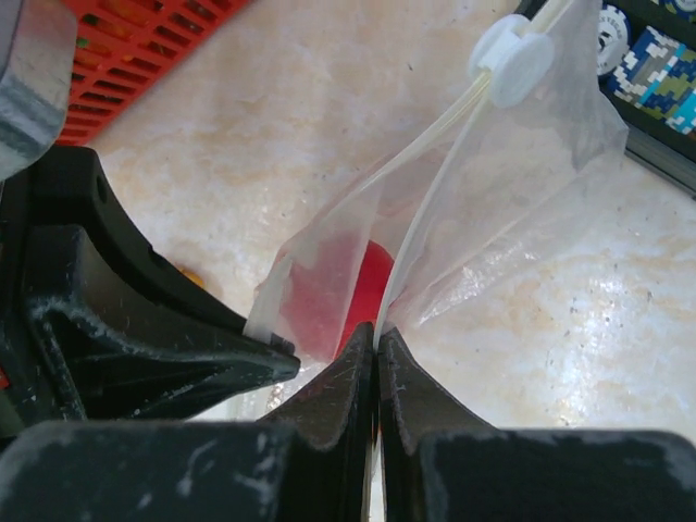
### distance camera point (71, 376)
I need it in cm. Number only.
12.6

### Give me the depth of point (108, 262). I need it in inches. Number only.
5.4

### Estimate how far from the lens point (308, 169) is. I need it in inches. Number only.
14.9

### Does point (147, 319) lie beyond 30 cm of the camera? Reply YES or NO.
NO.

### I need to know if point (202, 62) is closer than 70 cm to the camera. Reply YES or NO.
YES.

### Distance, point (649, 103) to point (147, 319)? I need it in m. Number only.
0.274

